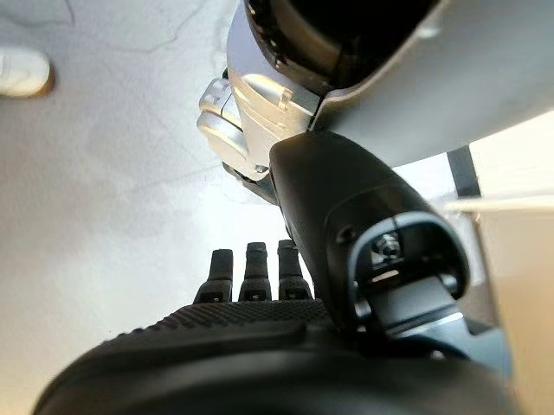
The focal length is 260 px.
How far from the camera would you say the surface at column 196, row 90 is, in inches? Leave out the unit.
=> 26
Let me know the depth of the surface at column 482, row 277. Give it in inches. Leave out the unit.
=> 33
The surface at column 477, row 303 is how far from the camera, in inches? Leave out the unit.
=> 33
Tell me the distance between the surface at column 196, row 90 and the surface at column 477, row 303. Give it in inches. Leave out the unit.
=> 41
